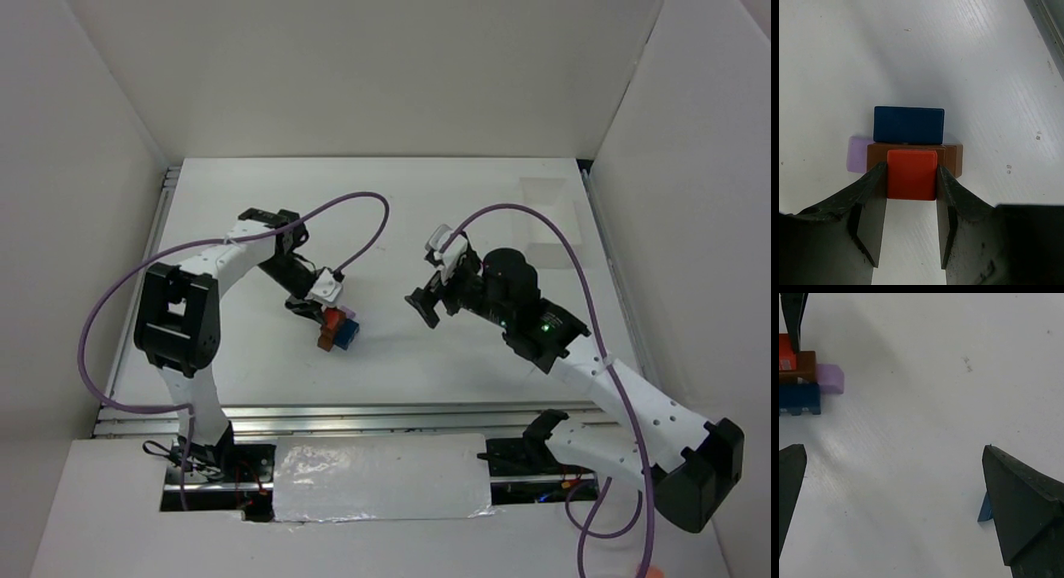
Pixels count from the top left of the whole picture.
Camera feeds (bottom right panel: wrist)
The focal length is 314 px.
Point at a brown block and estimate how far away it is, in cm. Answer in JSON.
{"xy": [807, 365], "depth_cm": 35.4}
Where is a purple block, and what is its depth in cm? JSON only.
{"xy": [831, 378], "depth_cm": 38.7}
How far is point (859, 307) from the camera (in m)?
0.461
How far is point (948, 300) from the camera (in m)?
0.497
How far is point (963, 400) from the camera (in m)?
0.439
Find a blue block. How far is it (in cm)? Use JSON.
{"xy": [794, 399], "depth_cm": 36.5}
